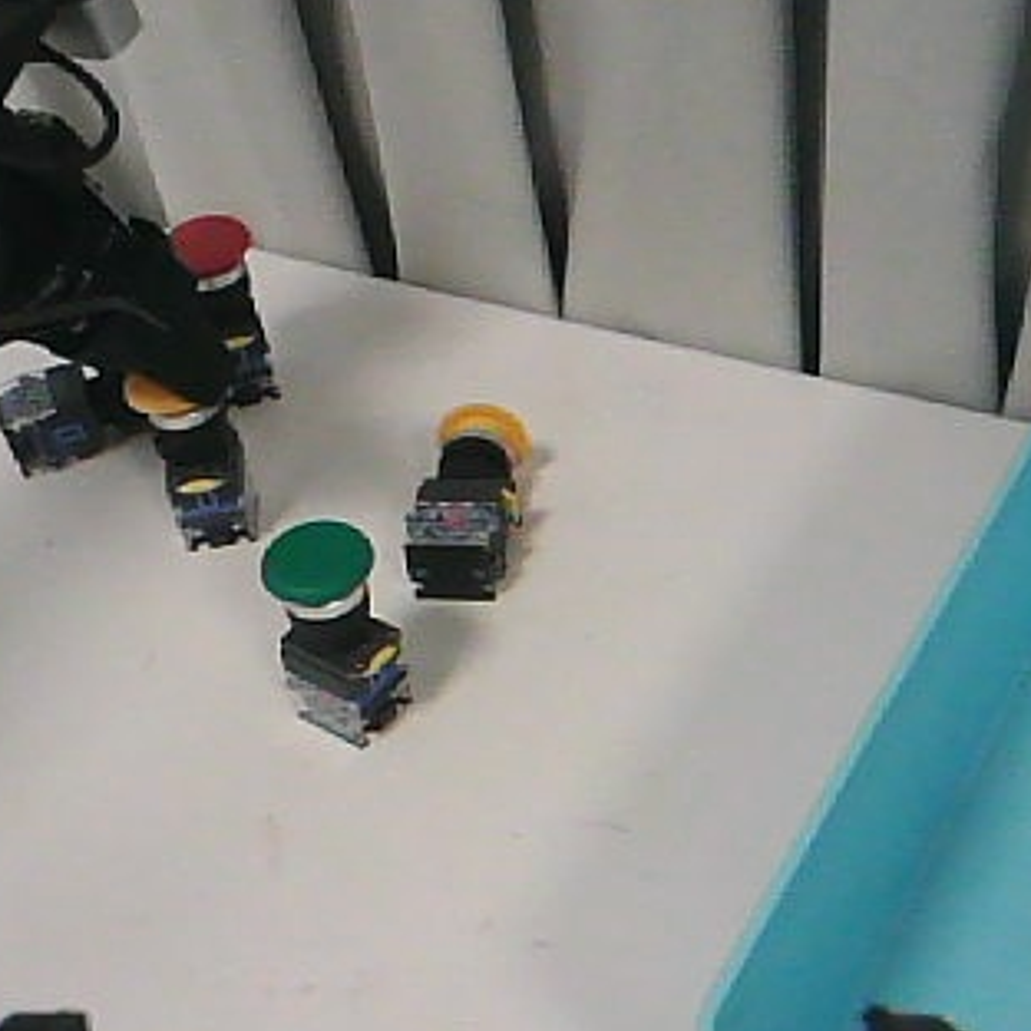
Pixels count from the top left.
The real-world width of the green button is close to 37 millimetres.
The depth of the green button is 542 millimetres.
